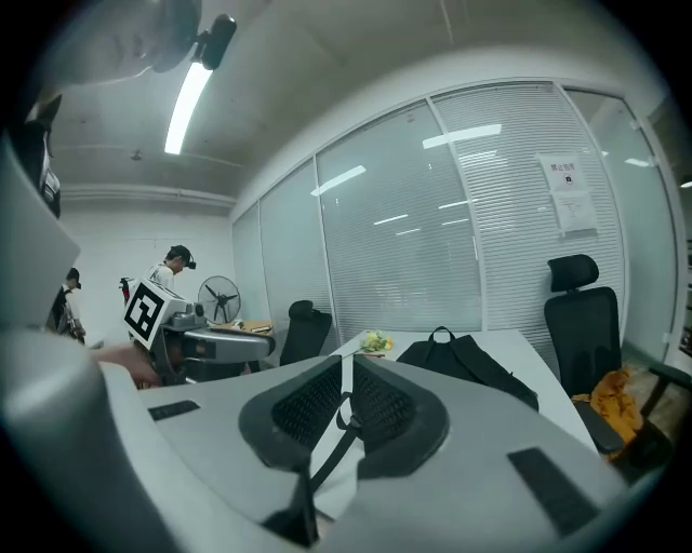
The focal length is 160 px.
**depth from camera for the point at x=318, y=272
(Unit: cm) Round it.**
The point at x=318, y=272 lies at roughly 142 centimetres from the camera.

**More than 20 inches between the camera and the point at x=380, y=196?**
Yes

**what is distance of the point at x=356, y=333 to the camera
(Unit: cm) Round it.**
The distance between the lens and the point at x=356, y=333 is 125 centimetres.

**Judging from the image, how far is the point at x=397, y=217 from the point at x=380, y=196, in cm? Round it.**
Straight-line distance, the point at x=397, y=217 to the point at x=380, y=196: 21 centimetres.

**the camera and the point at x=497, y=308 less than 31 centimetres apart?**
No

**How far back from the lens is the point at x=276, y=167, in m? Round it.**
The point at x=276, y=167 appears at a camera distance of 1.72 metres.

